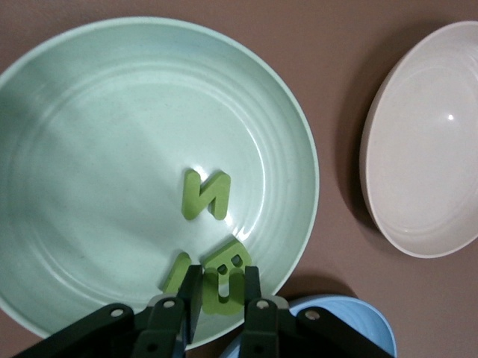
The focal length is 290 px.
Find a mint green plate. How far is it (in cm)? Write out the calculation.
Pixel: (120, 104)
Edges: (118, 19), (166, 274)
Span in pixels = sqrt((166 - 118)^2 + (274 - 19)^2) = 259 px
Physical span ≈ 15.4 cm
Depth = focal length * physical span / span in pixels = 290 * 15.4 / 259 = 17.2 cm
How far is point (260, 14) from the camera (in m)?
0.190
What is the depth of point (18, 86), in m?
0.133
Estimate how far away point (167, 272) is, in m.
0.197
